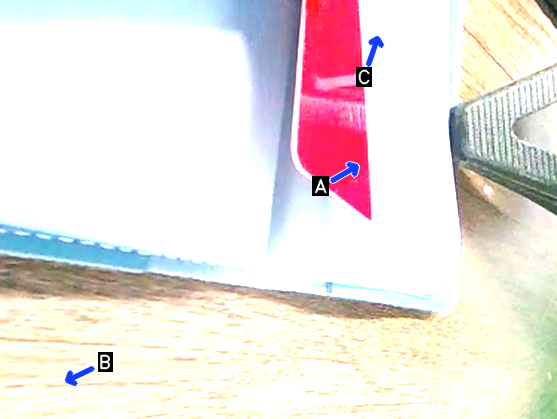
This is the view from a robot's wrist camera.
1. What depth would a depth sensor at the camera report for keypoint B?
9 centimeters.
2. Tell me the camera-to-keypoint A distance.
11 centimeters.
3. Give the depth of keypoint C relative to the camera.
12 centimeters.
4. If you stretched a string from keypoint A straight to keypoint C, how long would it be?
3 centimeters.
